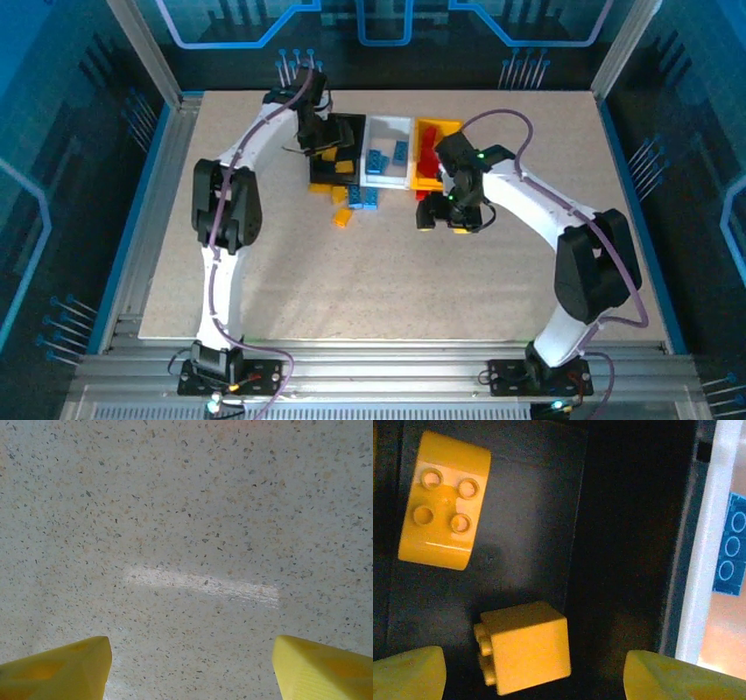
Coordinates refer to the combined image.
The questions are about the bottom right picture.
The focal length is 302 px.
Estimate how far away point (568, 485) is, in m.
0.171
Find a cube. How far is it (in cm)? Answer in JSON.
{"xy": [527, 647], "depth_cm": 14.3}
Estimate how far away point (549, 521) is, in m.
0.171
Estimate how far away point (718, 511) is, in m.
0.111
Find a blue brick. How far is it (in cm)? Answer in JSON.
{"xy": [739, 542], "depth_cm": 19.3}
